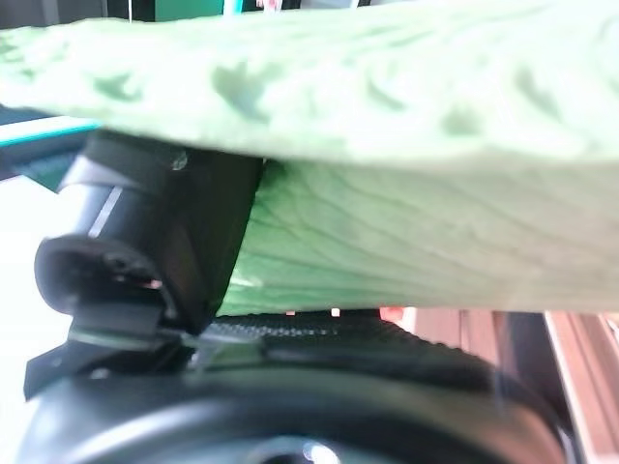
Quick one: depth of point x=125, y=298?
Roughly 55 mm.
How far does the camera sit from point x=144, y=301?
Roughly 55 mm.
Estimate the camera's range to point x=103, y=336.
Roughly 52 mm.
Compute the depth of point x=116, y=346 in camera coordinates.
Roughly 52 mm.
